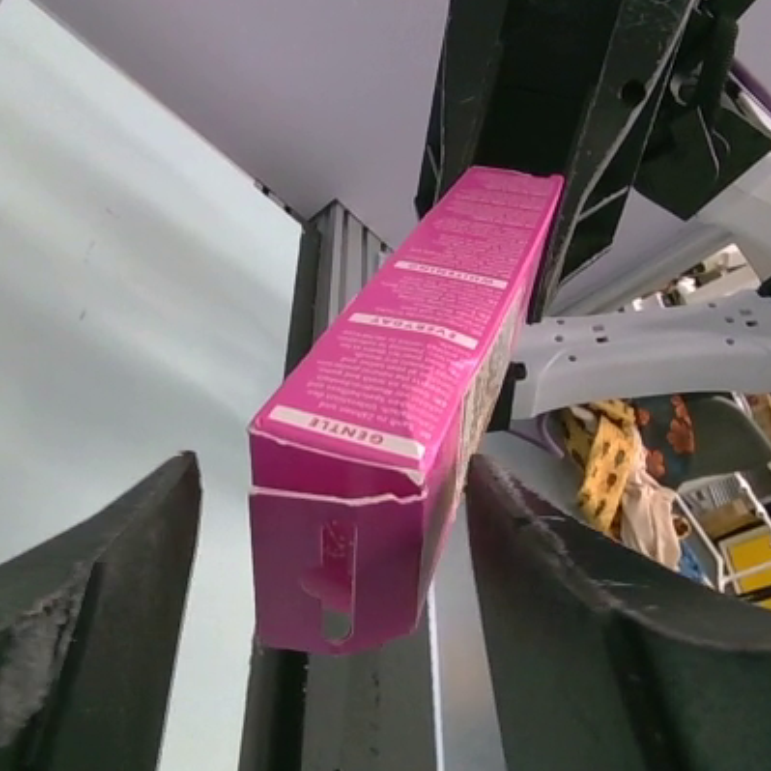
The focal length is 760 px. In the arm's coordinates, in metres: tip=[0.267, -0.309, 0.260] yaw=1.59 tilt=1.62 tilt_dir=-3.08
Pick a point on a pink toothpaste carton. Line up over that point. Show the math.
Pink toothpaste carton: at (364, 439)
Where the gripper would land: (329, 472)
Gap right in the picture: about -0.014 m (measured in the arm's xy plane; from this camera angle, the point appears right of the landing spot)
Gap up in the picture: about -0.013 m (measured in the arm's xy plane; from this camera angle, the point appears above the landing spot)
Picture right, in the arm's axes = (cos(yaw), sin(yaw)) = (cos(1.59), sin(1.59)) = (-0.019, 1.000)
Picture up, in the arm's axes = (-sin(yaw), cos(yaw)) = (-1.000, -0.019)
Move = gap right * picture right + gap up * picture up = -0.014 * (-0.019, 1.000) + (-0.013) * (-1.000, -0.019) = (0.013, -0.014) m
Target = tip + move = (0.267, -0.309) + (0.013, -0.014) = (0.280, -0.323) m
Distance to move = sqrt(0.013^2 + (-0.014)^2) = 0.019 m
Lined up to begin with (within 0.02 m)? 0.019 < 0.02, so yes
